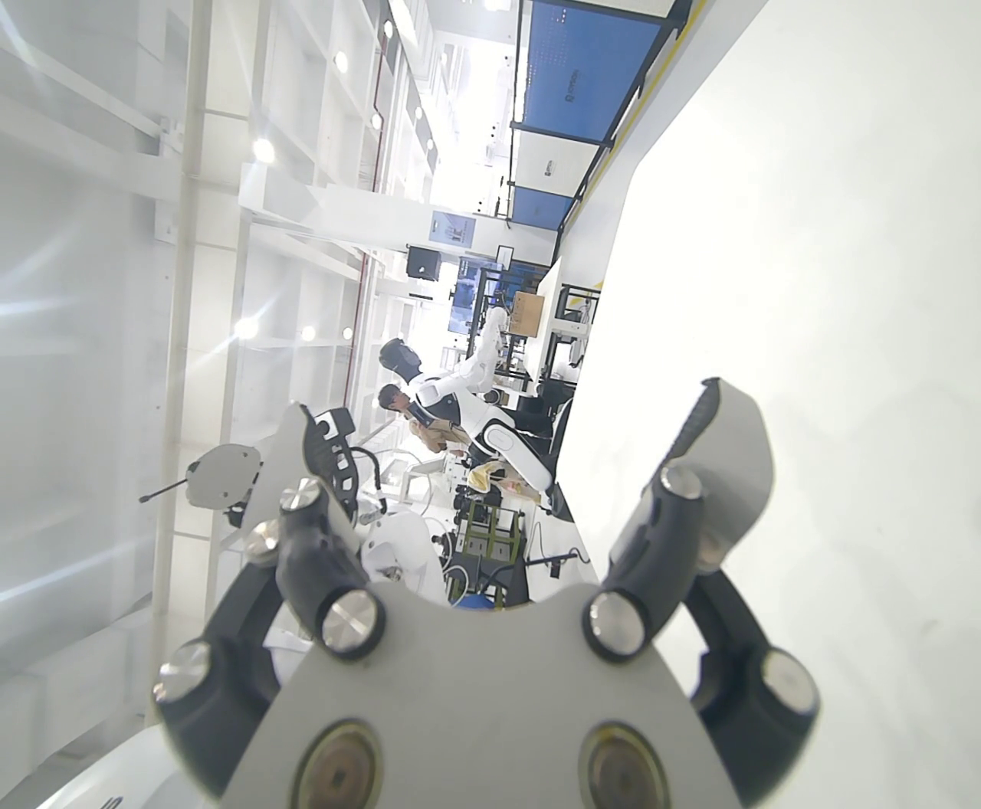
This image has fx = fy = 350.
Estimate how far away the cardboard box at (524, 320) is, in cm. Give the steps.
Real span ≈ 23.1 cm
Endpoints: (522, 336), (530, 293)
Apparent span = √((530 - 522)² + (336 - 293)²) = 44 px
Depth = focal length × real span / apparent span = 350 × 23.1 / 44 = 183.8 cm
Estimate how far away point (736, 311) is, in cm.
25.9
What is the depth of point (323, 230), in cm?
375.9
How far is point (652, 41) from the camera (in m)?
2.343
